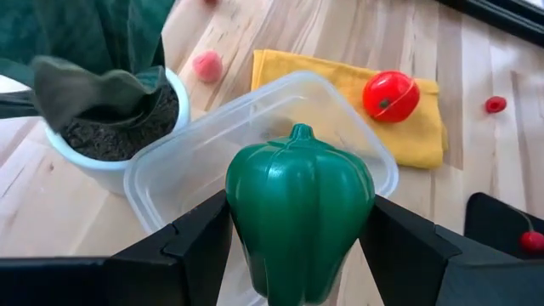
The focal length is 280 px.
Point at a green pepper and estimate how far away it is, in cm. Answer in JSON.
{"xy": [299, 188], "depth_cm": 7.3}
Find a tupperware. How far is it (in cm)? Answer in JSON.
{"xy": [174, 175], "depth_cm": 26.0}
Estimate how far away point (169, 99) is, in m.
0.21
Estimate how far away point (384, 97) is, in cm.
29.8
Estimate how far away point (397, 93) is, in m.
0.29
